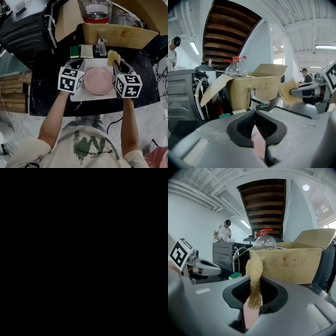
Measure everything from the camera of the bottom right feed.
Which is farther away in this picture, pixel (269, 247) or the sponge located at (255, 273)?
pixel (269, 247)

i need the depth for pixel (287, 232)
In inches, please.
49.0 inches

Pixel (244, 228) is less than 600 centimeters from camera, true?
yes

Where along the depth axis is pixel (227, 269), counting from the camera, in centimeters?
65.5 centimeters

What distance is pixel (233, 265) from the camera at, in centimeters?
60.9 centimeters

